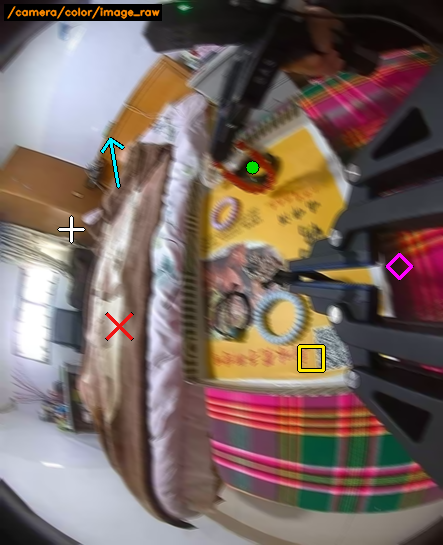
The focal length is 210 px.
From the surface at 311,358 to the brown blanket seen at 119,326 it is 73.4 centimeters.
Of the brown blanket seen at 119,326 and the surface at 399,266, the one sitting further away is the brown blanket seen at 119,326.
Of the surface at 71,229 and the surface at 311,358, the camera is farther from the surface at 71,229.
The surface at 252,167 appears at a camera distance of 28.0 centimeters.
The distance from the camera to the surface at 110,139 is 125.4 centimeters.
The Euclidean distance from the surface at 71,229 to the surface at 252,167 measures 239.8 centimeters.
